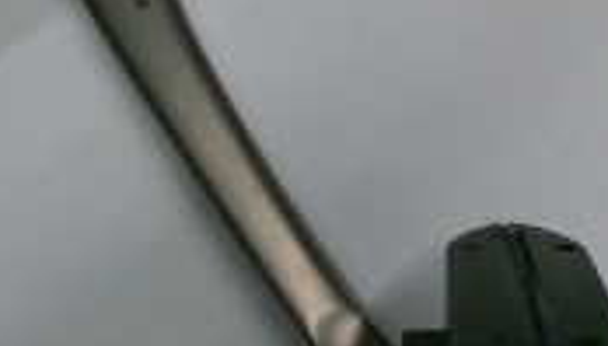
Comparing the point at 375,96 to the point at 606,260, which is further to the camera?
the point at 375,96

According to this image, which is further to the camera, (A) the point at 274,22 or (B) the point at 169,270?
(A) the point at 274,22

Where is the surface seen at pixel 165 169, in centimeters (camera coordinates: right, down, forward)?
(-2.2, 0.0, 12.9)

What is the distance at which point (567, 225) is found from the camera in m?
0.117

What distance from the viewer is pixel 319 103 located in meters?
0.135

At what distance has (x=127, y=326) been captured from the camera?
0.115 metres

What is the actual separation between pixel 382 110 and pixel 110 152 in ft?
0.149

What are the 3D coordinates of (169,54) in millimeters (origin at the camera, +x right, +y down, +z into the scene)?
(-22, -20, 137)

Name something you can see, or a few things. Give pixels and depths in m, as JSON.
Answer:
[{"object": "knife handle", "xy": [211, 138], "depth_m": 0.127}]

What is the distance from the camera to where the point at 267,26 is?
0.145m

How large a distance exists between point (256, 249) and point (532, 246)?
0.144 ft

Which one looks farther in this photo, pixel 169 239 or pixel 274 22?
pixel 274 22

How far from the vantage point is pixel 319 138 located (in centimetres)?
13.0

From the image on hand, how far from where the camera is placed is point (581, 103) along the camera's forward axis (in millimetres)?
130

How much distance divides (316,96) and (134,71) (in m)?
0.031

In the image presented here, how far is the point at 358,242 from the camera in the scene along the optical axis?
4.67 inches

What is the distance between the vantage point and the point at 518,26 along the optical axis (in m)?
0.141
